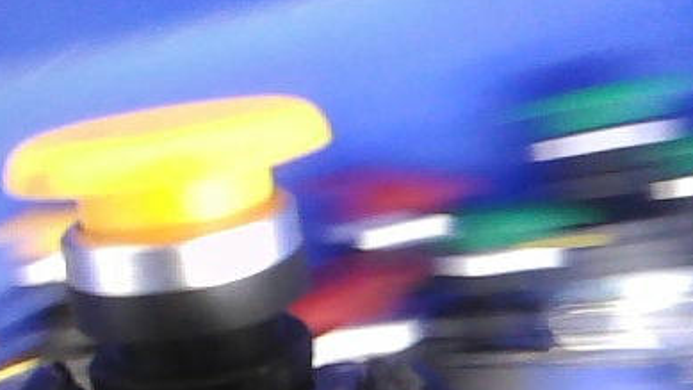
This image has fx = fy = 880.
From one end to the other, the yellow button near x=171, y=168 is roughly 3.7 centimetres.
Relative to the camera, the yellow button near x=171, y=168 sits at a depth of 10.1 centimetres.
